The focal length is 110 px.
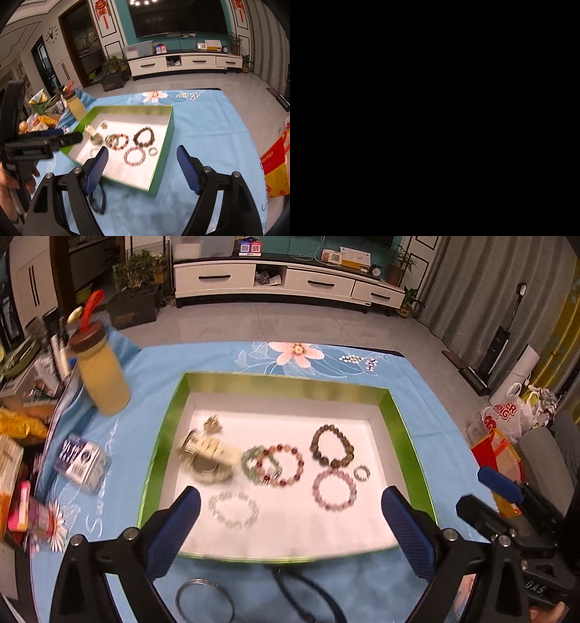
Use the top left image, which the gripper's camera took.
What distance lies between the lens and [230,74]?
142.6cm

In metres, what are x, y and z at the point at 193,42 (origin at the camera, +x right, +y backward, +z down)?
(0.881, -1.471, -1.329)

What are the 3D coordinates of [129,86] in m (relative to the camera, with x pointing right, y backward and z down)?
(-0.224, -1.760, -0.517)

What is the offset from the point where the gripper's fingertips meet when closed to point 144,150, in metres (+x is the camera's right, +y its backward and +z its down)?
(0.003, -0.147, 0.047)

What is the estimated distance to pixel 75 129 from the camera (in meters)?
0.305

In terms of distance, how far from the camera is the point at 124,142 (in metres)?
0.315

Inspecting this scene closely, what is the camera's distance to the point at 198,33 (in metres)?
1.340

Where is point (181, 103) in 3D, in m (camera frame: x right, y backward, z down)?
(0.141, -0.393, -0.055)

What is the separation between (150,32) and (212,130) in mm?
1906

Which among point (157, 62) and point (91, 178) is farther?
point (157, 62)

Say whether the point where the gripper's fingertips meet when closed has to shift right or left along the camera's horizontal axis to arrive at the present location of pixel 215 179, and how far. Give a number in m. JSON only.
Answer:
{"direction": "right", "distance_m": 0.051}

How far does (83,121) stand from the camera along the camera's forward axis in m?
0.334

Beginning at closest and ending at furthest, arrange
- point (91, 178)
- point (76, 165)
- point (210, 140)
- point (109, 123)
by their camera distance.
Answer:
point (91, 178)
point (210, 140)
point (76, 165)
point (109, 123)

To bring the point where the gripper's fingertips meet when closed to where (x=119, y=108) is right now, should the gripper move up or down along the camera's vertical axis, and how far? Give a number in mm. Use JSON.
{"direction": "up", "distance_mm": 65}

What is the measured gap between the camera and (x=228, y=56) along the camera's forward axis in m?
1.225

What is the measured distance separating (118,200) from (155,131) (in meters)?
0.209

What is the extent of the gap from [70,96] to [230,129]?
0.596 metres

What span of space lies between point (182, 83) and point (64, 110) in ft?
4.787

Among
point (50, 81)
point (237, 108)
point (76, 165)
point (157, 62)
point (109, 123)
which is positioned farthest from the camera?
point (50, 81)

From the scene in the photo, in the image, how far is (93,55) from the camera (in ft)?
9.608

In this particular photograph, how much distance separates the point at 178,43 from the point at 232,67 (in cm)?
115.3

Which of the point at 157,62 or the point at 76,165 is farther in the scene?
the point at 157,62

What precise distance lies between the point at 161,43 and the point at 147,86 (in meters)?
0.890

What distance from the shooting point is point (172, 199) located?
17.2 cm

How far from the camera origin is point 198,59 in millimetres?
1429

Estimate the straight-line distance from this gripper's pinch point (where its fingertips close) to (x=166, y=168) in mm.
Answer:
135
